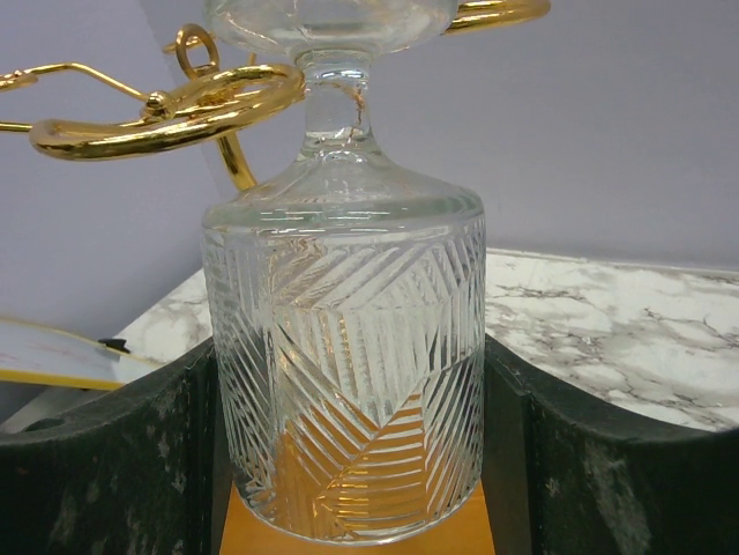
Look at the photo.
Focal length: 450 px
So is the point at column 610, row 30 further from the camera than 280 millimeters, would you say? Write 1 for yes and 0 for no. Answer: 1
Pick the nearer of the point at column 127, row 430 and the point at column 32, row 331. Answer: point at column 127, row 430
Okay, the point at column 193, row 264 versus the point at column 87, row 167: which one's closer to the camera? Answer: point at column 87, row 167
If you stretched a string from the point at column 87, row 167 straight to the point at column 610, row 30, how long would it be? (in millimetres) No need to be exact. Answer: 667
